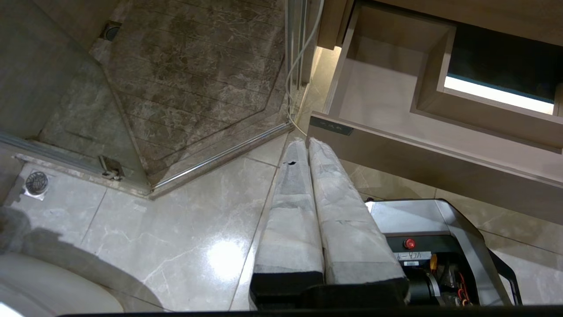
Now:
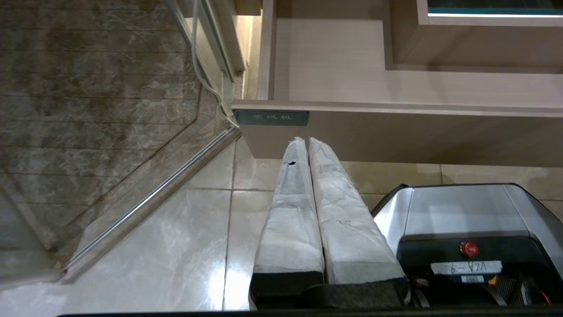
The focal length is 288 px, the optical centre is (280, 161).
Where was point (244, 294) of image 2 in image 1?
hidden
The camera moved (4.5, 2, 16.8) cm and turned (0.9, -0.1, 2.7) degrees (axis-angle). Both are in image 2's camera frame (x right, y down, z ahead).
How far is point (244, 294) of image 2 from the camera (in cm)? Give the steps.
Match in image 1: hidden, so can't triangulate
Depth ≈ 46.1 cm
